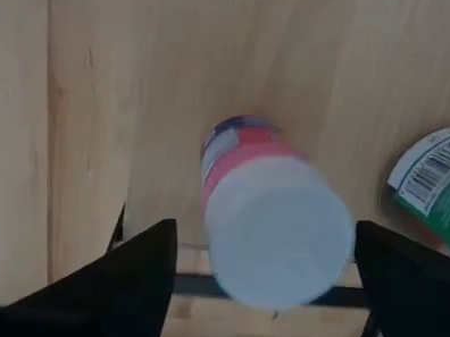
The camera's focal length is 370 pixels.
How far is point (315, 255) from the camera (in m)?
0.096
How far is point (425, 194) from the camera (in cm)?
15.1
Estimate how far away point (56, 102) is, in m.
0.288
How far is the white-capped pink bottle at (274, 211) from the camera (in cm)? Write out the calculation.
Real size ≈ 3.7 cm
Endpoints: (205, 216), (345, 207)
Size in pixels = √((345 - 205)² + (216 - 207)²) = 140 px
Depth = focal length × real size / size in pixels = 370 × 3.7 / 140 = 9.8 cm
